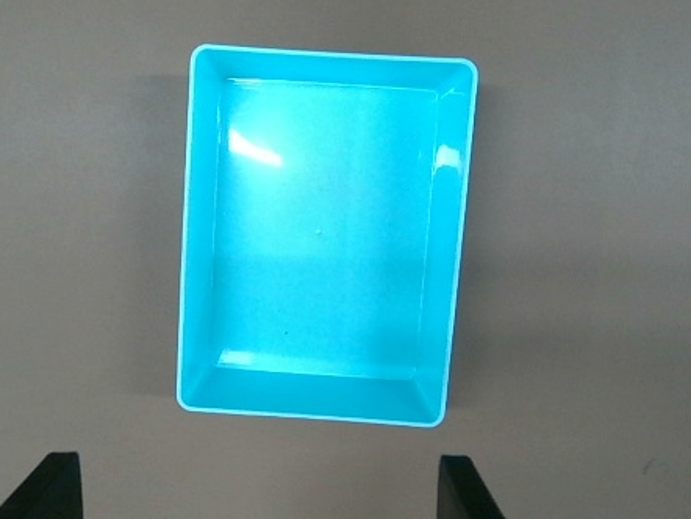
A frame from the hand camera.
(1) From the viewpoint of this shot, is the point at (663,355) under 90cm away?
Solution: Yep
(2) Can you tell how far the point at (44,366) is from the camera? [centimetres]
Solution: I'd say 62cm.
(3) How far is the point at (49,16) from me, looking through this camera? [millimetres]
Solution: It's roughly 578mm from the lens.
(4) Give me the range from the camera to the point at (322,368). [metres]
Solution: I'd say 0.64m.
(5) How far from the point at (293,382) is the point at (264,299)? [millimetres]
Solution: Just about 89mm.
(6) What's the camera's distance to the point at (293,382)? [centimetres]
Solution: Looks like 61cm.
